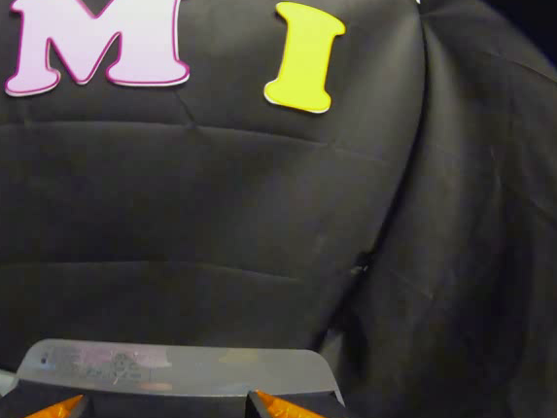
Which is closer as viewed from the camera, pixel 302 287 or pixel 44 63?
pixel 44 63

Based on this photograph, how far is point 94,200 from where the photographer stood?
1.757 feet

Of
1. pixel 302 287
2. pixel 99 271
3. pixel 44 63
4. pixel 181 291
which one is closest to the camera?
pixel 44 63

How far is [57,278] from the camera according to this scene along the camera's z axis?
0.549 m

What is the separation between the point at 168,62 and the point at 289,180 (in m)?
0.353

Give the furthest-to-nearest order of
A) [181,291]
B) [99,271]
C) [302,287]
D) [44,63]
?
1. [302,287]
2. [181,291]
3. [99,271]
4. [44,63]

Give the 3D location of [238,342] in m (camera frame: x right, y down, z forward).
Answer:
(-0.094, 0.414, 0.794)

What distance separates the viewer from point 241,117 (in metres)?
0.588

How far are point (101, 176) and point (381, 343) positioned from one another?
2.632 feet

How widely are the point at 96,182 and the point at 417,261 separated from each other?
28.51 inches

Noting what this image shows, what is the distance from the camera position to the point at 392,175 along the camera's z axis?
753 millimetres

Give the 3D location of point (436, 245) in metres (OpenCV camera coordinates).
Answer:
(0.377, 0.068, 0.674)

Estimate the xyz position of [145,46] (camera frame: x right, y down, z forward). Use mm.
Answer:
(-198, -356, 476)

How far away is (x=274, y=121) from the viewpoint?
61.3cm

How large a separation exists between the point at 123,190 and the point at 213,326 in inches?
17.76

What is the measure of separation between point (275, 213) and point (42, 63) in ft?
1.907

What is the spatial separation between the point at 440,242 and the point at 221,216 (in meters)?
0.502

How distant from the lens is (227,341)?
30.73 inches

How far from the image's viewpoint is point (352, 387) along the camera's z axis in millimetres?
787

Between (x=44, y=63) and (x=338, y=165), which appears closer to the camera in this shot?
(x=44, y=63)

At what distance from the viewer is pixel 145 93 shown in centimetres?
50.9

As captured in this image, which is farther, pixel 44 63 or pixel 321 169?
pixel 321 169

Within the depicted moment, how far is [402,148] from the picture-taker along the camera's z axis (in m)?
0.734
